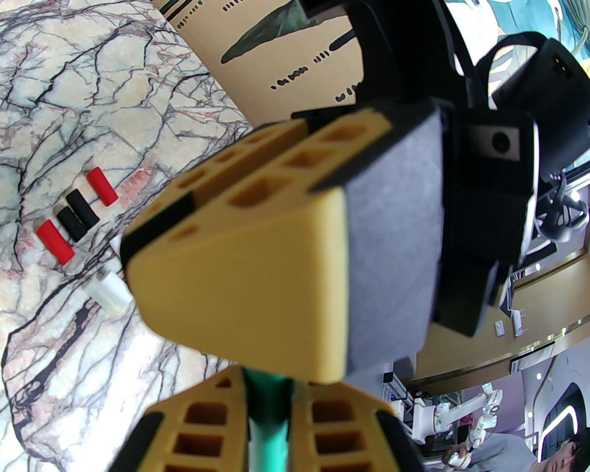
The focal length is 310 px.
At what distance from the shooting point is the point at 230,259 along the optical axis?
43mm

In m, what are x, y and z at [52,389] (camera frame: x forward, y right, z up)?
(0.162, -0.167, -0.125)

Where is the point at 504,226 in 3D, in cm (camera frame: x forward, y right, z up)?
(6.4, 6.3, 0.0)

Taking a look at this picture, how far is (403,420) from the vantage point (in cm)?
72.8

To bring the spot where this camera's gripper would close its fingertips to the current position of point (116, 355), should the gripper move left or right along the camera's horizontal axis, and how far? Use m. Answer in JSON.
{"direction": "left", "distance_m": 0.126}

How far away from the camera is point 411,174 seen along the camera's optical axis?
0.047m

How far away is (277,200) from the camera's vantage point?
4.4cm

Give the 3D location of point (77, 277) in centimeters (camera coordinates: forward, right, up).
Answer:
(21.9, -16.2, -4.3)

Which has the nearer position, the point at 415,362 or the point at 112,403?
the point at 112,403

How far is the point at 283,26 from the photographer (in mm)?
473

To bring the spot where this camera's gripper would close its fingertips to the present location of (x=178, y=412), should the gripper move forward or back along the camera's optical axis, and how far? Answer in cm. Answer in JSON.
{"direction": "back", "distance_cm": 3.1}

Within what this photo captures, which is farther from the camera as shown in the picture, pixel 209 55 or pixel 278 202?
pixel 209 55

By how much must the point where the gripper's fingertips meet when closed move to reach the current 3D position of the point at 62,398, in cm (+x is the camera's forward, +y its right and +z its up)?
(7.3, -15.6, -8.8)

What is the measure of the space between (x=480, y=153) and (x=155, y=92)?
403 millimetres

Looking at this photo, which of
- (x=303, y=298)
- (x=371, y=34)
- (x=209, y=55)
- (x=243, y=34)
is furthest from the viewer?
(x=209, y=55)

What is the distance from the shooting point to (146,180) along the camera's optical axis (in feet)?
1.039

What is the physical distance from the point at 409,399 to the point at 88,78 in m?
1.078

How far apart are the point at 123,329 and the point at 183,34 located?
1.803 feet

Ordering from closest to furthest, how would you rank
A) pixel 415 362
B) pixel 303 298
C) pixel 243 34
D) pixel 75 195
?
pixel 303 298 → pixel 75 195 → pixel 243 34 → pixel 415 362

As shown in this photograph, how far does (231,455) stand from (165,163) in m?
0.345

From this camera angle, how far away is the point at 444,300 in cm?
8.0

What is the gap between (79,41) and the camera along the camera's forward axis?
0.901ft

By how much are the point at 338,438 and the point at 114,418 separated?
22.9 cm

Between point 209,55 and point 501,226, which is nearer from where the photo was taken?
point 501,226

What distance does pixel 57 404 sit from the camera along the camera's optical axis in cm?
15.8

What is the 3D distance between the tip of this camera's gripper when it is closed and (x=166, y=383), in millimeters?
210

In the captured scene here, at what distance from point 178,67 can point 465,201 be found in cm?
48.1
